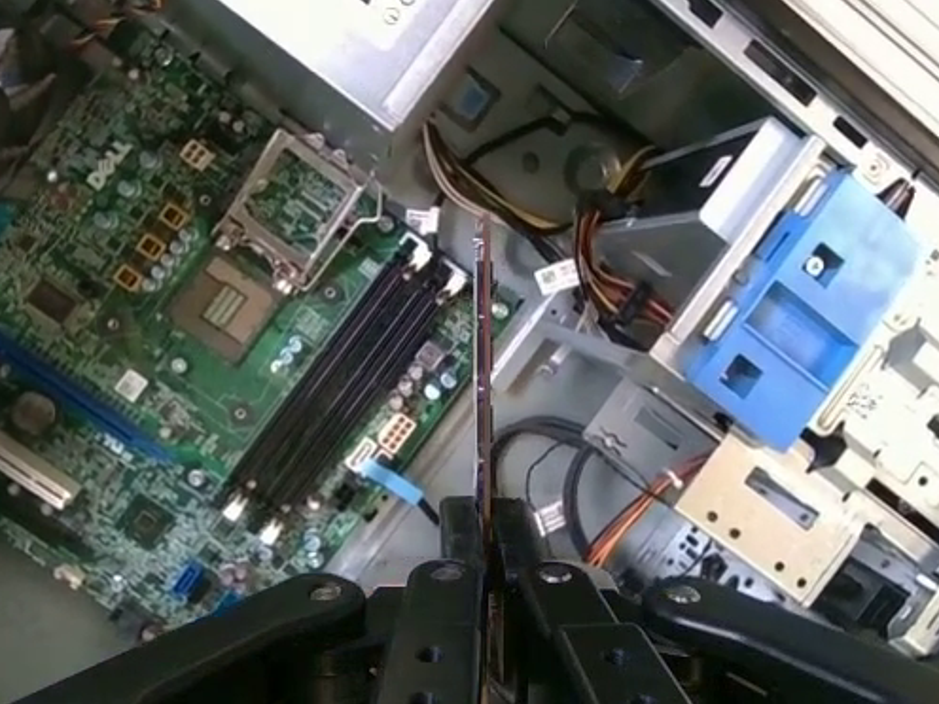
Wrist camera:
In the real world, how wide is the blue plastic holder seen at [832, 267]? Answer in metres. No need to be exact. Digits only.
0.04
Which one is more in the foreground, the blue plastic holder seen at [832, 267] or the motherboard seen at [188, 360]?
blue plastic holder
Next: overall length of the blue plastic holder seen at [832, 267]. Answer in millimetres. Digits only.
81
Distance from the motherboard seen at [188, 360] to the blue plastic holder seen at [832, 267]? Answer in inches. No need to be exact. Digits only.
11
